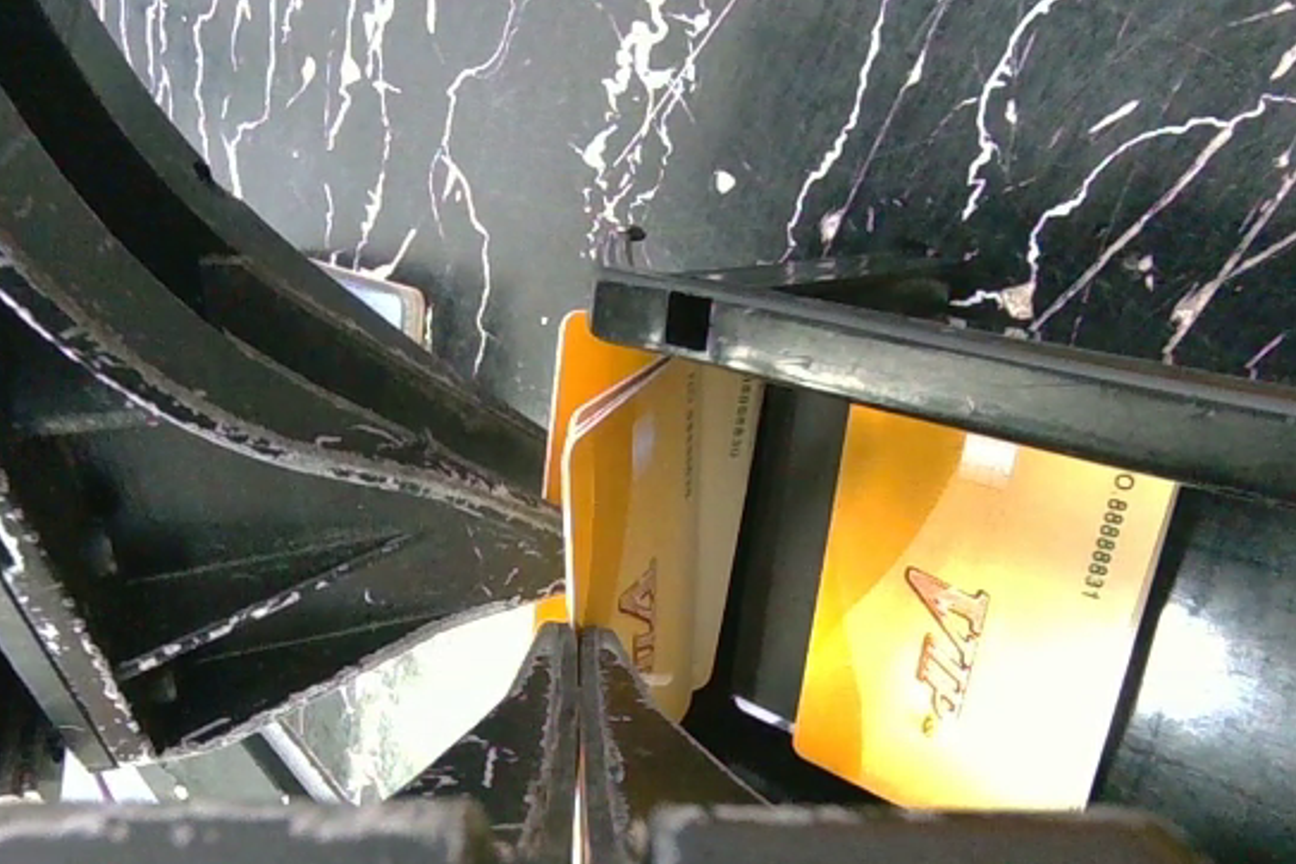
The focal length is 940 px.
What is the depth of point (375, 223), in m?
0.279
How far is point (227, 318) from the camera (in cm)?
13.6
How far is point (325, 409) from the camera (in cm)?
12.4
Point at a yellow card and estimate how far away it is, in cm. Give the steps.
Location: (991, 564)
Endpoints: (819, 590), (1127, 665)
Size in pixels = sqrt((1127 - 819)**2 + (665 - 590)**2) = 317 px
Actual size ~ 5.5 cm
Depth = focal length * actual size / size in pixels = 940 * 5.5 / 317 = 16.3 cm
